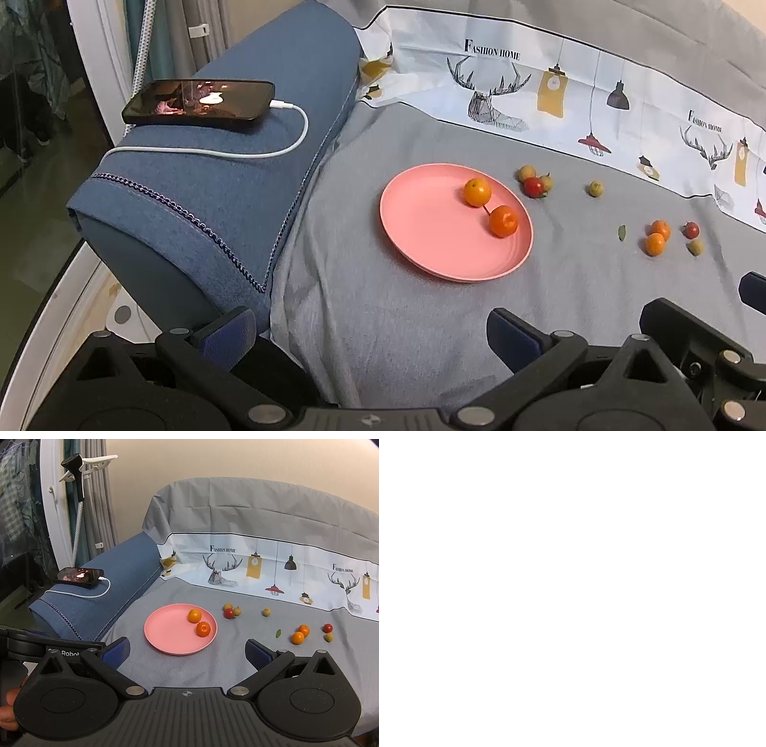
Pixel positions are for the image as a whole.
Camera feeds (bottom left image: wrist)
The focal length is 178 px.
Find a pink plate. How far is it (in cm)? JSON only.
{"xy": [166, 631], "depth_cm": 49.0}
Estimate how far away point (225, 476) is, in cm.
66.8
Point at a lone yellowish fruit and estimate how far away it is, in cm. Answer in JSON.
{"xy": [266, 612], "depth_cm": 53.2}
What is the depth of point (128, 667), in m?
0.39
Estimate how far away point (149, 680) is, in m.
0.37
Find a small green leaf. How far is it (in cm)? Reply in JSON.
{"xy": [278, 633], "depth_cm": 46.7}
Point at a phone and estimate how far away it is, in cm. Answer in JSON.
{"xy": [79, 576], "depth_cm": 42.6}
